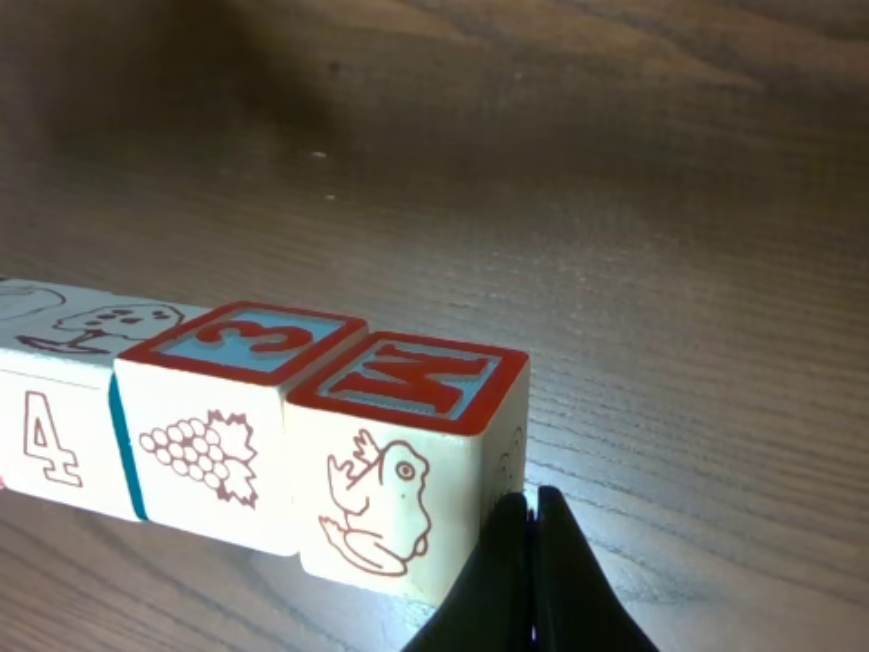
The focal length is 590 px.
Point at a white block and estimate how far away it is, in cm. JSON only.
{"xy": [406, 415], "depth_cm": 7.9}
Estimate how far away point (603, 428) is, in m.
0.22
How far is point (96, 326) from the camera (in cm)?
9.9
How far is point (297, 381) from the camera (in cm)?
8.5
